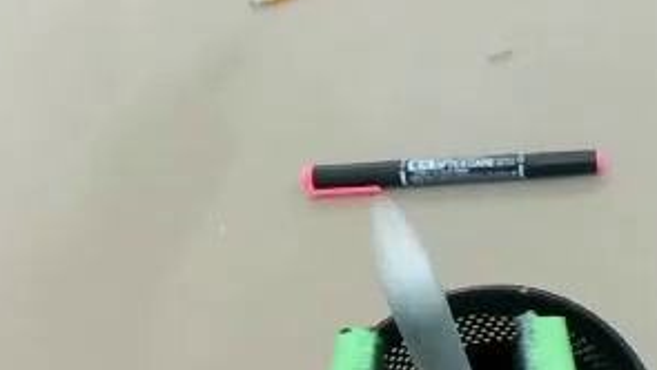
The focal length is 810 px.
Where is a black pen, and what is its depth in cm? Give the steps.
Position in the image: (364, 177)
Edges: (303, 182), (603, 161)
Span in the image = sqrt((603 - 303)**2 + (182 - 161)**2) = 301 px
Real span ~ 13.3 cm
Distance = focal length * real span / span in the image = 810 * 13.3 / 301 = 35.8 cm
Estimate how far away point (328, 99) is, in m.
0.399
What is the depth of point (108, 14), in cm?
50.4
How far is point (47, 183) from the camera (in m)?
0.413
